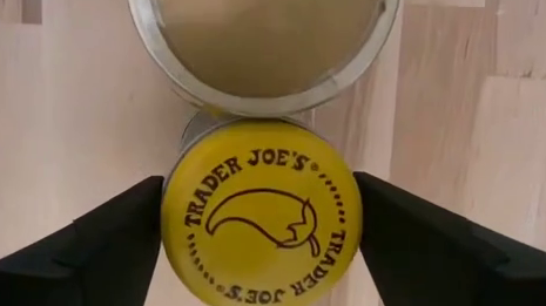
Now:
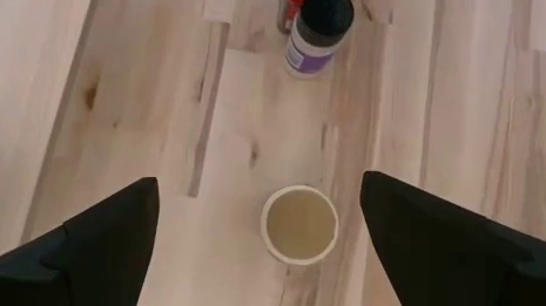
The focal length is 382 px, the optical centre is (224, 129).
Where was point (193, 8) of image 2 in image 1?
out of view
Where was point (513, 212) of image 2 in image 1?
out of view
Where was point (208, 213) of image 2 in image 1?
[75, 56]
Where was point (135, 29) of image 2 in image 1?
out of view
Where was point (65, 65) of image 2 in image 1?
out of view
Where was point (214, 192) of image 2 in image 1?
[78, 9]
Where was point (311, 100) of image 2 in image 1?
out of view
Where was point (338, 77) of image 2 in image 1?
out of view
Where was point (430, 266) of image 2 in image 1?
on the gripper
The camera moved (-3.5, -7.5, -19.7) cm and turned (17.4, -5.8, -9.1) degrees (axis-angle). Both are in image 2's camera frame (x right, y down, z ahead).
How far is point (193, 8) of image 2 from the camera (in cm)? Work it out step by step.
Match in image 1: out of view, so can't triangulate
Depth ~ 43.2 cm
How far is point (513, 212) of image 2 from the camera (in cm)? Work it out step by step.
Match in image 1: out of view, so can't triangulate
Depth ~ 38.3 cm
